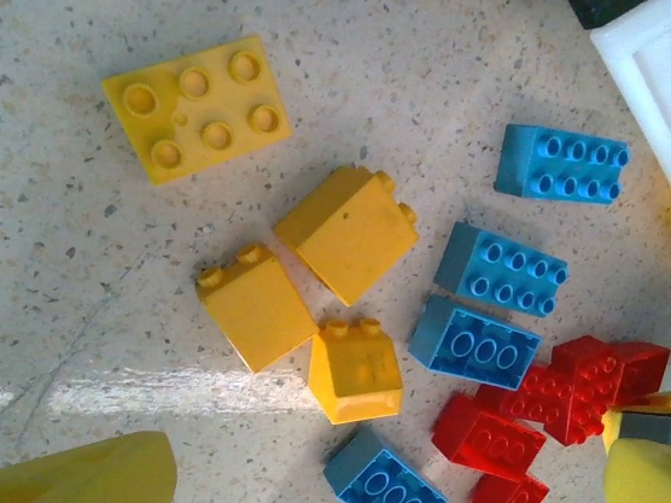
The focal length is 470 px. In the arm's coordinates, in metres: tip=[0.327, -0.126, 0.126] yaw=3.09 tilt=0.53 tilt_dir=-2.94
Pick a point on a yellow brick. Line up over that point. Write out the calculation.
Yellow brick: at (251, 298)
Where the gripper would land: (258, 303)
Error right in the picture ≈ -0.003 m
Error up in the picture ≈ 0.003 m
Picture right, in the arm's axes = (cos(yaw), sin(yaw)) = (cos(3.09), sin(3.09)) = (-0.999, 0.052)
Picture up, in the arm's axes = (-sin(yaw), cos(yaw)) = (-0.052, -0.999)
Move = error right · picture right + error up · picture up = -0.003 · (-0.999, 0.052) + 0.003 · (-0.052, -0.999) = (0.003, -0.003) m
Target = tip + move = (0.327, -0.126) + (0.003, -0.003) = (0.330, -0.129) m
Length of the move = √(0.003² + (-0.003)²) = 0.004 m
Lined up before the move (within 0.02 m)? 0.004 < 0.02, so yes
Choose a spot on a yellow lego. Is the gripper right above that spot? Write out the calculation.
Yellow lego: at (194, 111)
Where the gripper would land: (258, 303)
Error right in the picture ≈ -0.014 m
Error up in the picture ≈ 0.067 m
Picture right, in the arm's axes = (cos(yaw), sin(yaw)) = (cos(3.09), sin(3.09)) = (-0.999, 0.052)
Picture up, in the arm's axes = (-sin(yaw), cos(yaw)) = (-0.052, -0.999)
Move = error right · picture right + error up · picture up = -0.014 · (-0.999, 0.052) + 0.067 · (-0.052, -0.999) = (0.011, -0.068) m
Target = tip + move = (0.327, -0.126) + (0.011, -0.068) = (0.338, -0.194) m
Length of the move = √(0.011² + (-0.068)²) = 0.069 m
Lined up (within 0.02 m)? 0.069 ≥ 0.02, so no
